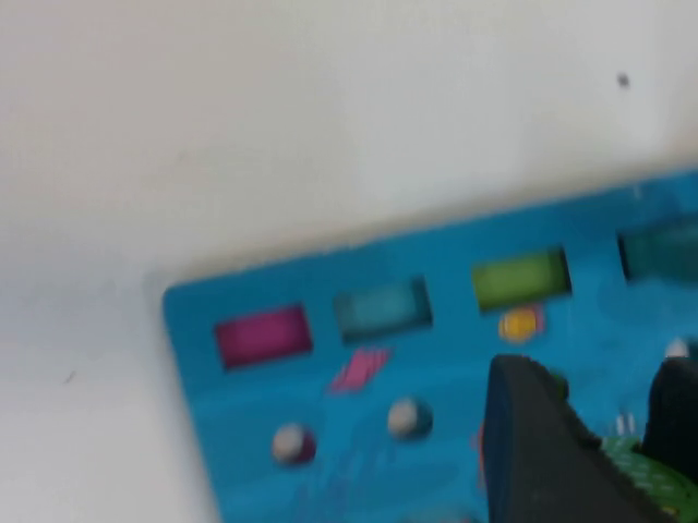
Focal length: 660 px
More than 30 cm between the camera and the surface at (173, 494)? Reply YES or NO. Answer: NO
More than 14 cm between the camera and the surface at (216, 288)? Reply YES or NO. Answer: YES
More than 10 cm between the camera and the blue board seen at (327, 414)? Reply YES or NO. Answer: YES
